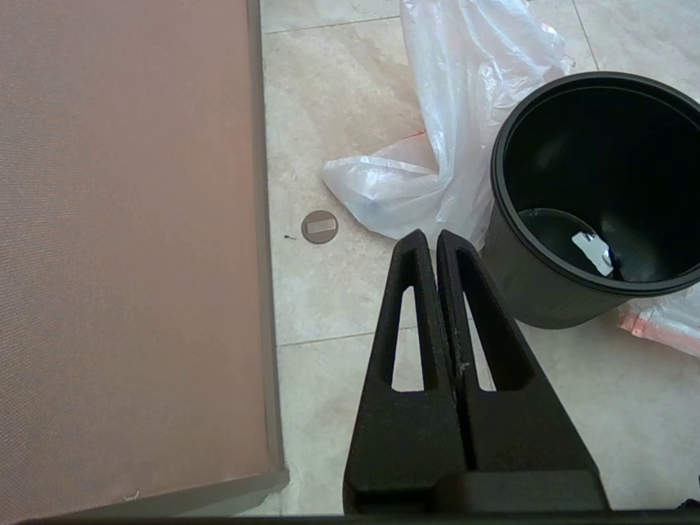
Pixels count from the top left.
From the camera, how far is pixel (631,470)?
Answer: Approximately 61.3 cm.
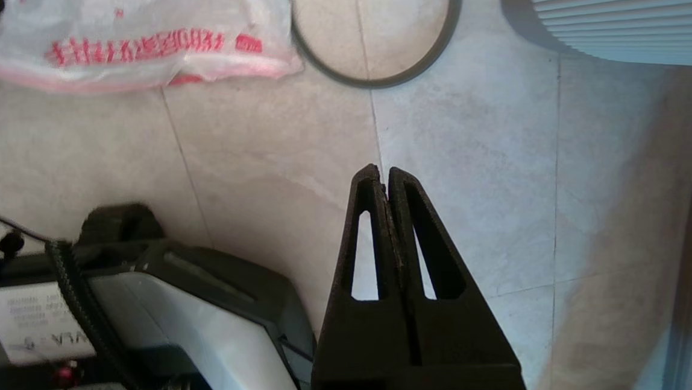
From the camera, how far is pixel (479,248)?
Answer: Approximately 70.9 cm.
